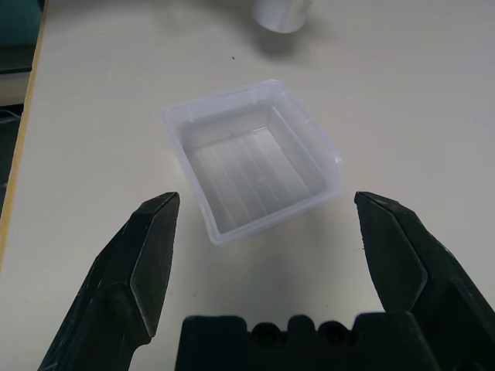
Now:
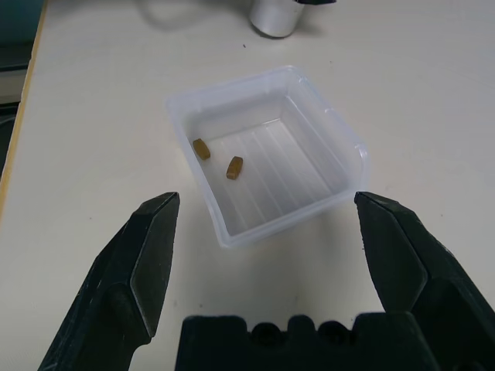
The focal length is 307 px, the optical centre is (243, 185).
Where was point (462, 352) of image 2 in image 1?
on the gripper
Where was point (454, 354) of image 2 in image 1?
on the gripper
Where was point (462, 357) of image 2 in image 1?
on the gripper
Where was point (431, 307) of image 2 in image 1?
on the gripper
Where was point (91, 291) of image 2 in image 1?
on the gripper
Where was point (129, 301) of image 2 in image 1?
on the gripper
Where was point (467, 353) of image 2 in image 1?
on the gripper
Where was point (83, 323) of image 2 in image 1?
on the gripper
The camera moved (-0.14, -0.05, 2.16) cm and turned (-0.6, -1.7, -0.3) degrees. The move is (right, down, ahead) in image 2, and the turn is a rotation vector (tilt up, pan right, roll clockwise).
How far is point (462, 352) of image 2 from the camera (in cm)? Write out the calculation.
Match in image 1: it moves with the camera, so can't triangulate
Depth by eye ≈ 6.9 cm
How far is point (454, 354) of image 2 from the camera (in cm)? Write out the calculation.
Match in image 1: it moves with the camera, so can't triangulate
Depth by eye ≈ 7.0 cm
